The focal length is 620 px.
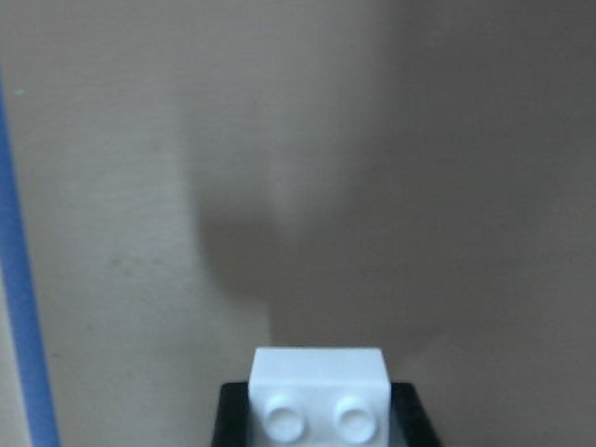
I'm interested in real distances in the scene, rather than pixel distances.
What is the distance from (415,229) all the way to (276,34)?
81 mm

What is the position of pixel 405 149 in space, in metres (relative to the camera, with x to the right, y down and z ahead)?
(0.036, -0.025, 0.209)

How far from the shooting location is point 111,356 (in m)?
0.226

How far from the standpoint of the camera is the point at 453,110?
20.6 centimetres

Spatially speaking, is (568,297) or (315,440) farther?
(568,297)

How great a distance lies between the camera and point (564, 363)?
0.228 metres

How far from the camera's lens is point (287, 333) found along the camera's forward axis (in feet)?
0.733

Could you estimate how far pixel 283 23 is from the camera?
0.649 feet

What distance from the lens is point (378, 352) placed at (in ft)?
0.521

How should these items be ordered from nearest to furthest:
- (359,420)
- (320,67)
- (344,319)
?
1. (359,420)
2. (320,67)
3. (344,319)

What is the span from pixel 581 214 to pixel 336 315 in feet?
0.296

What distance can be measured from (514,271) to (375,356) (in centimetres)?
8.5

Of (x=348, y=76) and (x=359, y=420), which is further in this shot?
(x=348, y=76)

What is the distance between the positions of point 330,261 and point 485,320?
59 millimetres

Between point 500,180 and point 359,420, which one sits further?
point 500,180

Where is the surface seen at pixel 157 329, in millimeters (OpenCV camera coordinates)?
(-50, 38, 223)

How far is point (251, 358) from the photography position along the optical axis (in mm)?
226

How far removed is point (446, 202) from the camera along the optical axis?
0.213 m

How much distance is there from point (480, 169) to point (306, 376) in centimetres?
10.1

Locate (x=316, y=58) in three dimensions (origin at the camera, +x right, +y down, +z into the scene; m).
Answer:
(0.006, -0.054, 0.201)

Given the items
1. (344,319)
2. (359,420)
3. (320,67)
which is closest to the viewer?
(359,420)

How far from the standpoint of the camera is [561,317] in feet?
0.733

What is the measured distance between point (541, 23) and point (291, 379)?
13.7 centimetres
